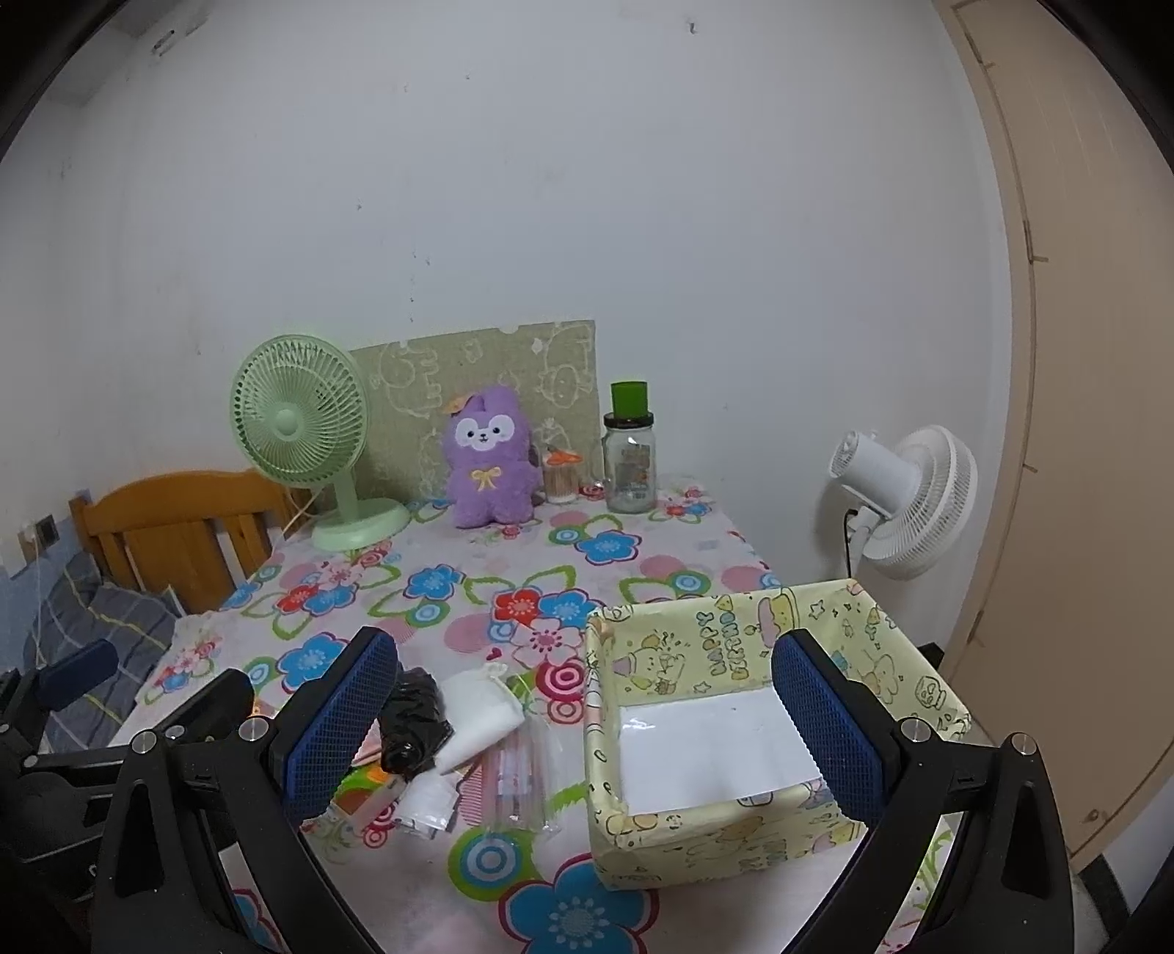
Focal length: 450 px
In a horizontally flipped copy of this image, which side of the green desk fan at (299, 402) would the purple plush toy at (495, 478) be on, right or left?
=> left
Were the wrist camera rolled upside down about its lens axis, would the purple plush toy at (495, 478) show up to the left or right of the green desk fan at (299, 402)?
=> left
